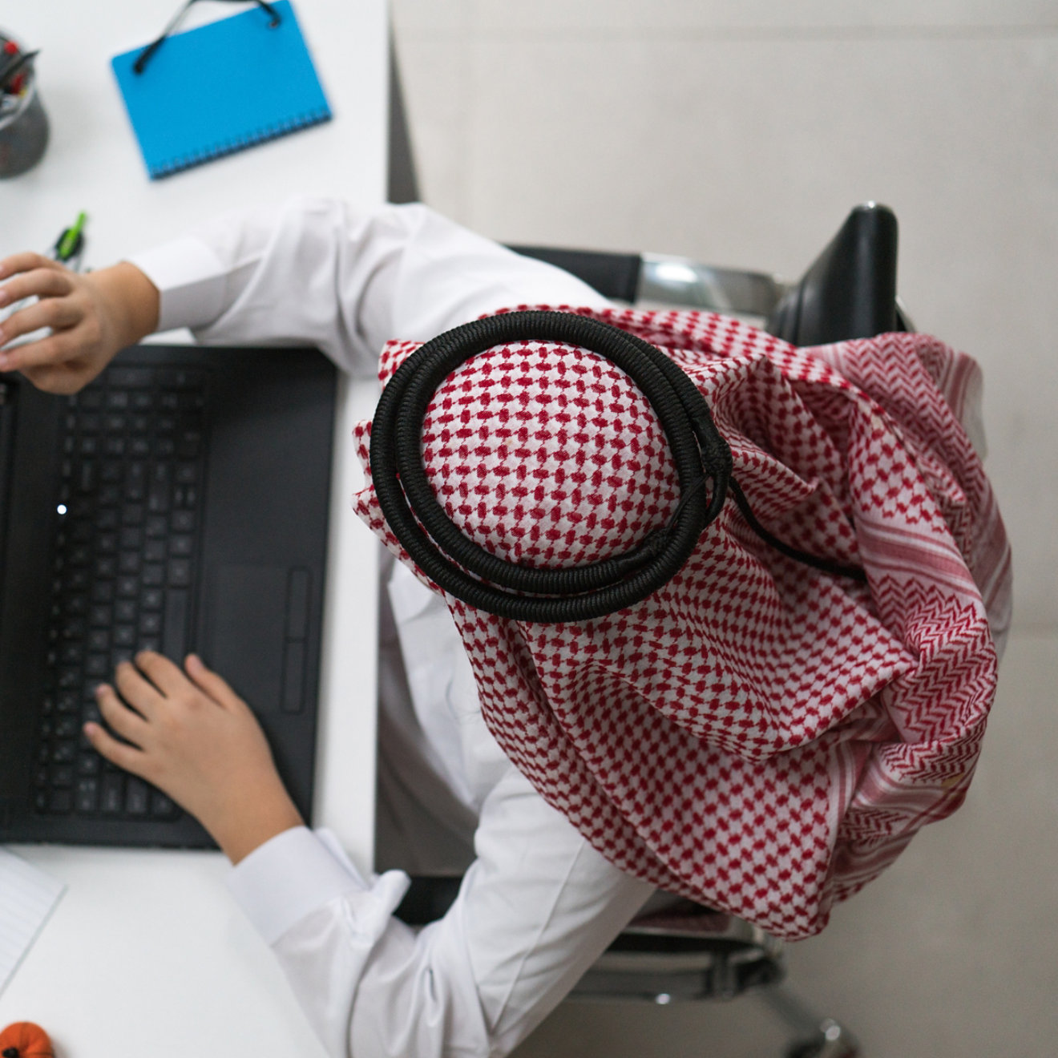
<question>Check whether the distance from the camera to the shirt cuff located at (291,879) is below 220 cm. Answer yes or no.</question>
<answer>yes</answer>
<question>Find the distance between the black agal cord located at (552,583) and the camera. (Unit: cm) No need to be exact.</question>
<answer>76 cm</answer>
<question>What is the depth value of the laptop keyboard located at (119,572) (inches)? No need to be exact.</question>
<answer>43 in</answer>
